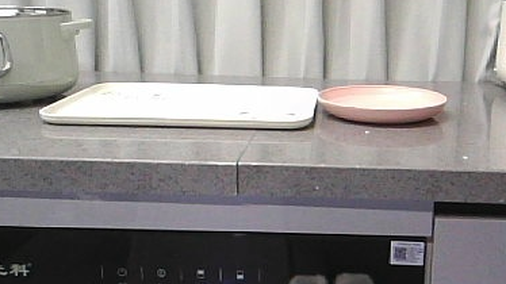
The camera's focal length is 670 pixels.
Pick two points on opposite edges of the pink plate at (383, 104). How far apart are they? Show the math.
True size ≈ 17.9 cm
Edge pixels: (321, 104), (444, 104)
Apparent size = 444 − 321 = 123 px
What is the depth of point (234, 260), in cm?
81.3
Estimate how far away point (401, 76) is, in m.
1.39
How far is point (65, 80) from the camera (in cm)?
107.1
